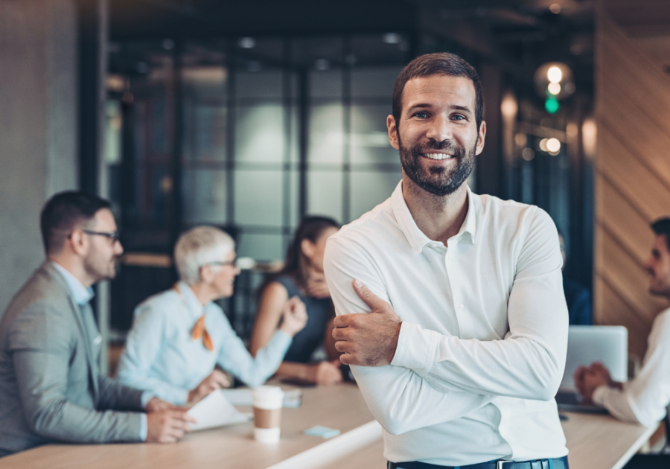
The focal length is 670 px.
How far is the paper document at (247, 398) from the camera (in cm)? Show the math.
Edges: (225, 396), (302, 398)
Real size ≈ 29.6 cm
Size in pixels = sqrt((302 - 225)^2 + (398 - 396)^2) = 77 px
Depth = focal length * real size / size in pixels = 670 * 29.6 / 77 = 257.6 cm
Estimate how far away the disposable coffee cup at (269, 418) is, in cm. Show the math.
Edges: (267, 385), (267, 443)
Real size ≈ 18.1 cm
Size in pixels = 443 - 385 = 58 px
Depth = focal length * real size / size in pixels = 670 * 18.1 / 58 = 209.1 cm
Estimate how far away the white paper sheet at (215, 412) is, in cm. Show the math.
Edges: (189, 424), (252, 414)
Real size ≈ 20.7 cm
Size in pixels = sqrt((252 - 189)^2 + (424 - 414)^2) = 64 px
Depth = focal length * real size / size in pixels = 670 * 20.7 / 64 = 216.7 cm
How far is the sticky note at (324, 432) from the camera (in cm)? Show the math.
Edges: (303, 431), (340, 433)
Real size ≈ 12.3 cm
Size in pixels = sqrt((340 - 303)^2 + (433 - 431)^2) = 37 px
Depth = focal length * real size / size in pixels = 670 * 12.3 / 37 = 222.7 cm
